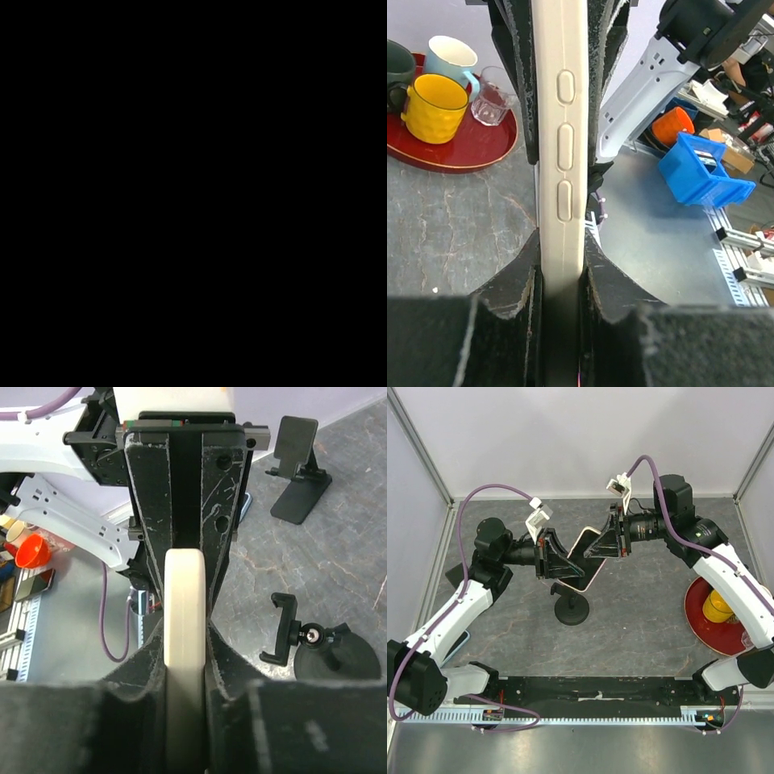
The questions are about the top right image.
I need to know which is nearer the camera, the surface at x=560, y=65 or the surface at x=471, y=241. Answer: surface at x=560, y=65
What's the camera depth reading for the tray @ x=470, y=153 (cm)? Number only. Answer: 60.6
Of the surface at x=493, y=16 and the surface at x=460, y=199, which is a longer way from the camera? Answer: surface at x=460, y=199
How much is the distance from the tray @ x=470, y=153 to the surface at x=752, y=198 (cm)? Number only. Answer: 318.3
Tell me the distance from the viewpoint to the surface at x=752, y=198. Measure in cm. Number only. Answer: 323.1
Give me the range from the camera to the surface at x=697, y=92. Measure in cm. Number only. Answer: 125.0
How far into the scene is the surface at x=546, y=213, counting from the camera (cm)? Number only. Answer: 8.9
